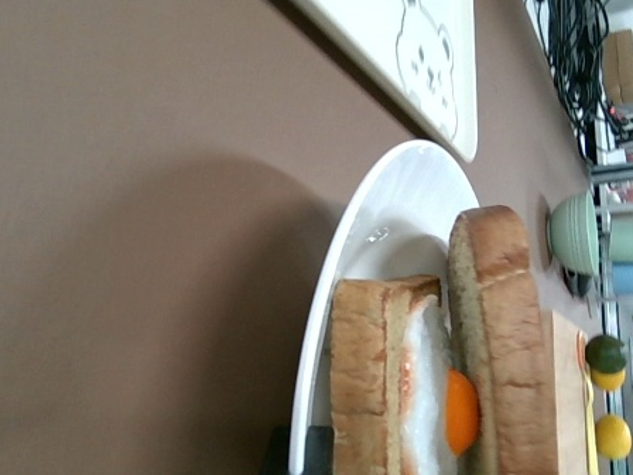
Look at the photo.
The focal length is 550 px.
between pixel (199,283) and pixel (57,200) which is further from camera pixel (199,283)
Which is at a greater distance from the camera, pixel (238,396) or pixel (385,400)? pixel (238,396)
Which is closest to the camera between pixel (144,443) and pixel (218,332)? pixel (144,443)
